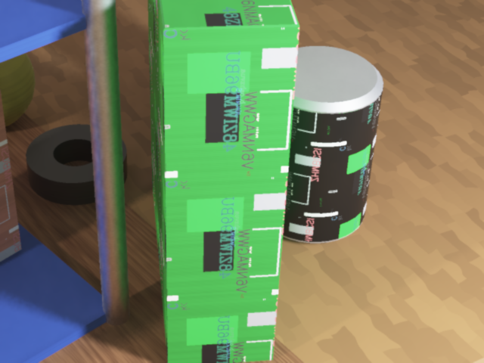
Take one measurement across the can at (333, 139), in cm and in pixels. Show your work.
Physical size: about 12.4 cm
Opposite edges: (326, 242), (341, 49)
Size in the image = sqrt((341 - 326)^2 + (242 - 49)^2) = 194 px
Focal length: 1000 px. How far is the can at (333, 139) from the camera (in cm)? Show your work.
Distance from the camera = focal length * physical size / size in the image = 1000 * 12.4 / 194 = 63.9 cm
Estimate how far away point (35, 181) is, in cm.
67.9
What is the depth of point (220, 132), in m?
0.47
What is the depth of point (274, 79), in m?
0.46
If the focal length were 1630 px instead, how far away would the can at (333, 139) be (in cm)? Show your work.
Distance from the camera = focal length * physical size / size in the image = 1630 * 12.4 / 194 = 104.2 cm
